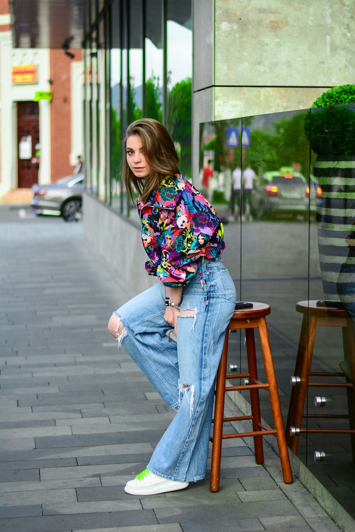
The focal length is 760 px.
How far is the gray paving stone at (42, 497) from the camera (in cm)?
368.0
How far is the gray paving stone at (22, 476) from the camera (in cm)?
394.9
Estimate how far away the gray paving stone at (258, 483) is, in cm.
381.8
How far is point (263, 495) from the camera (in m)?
3.668
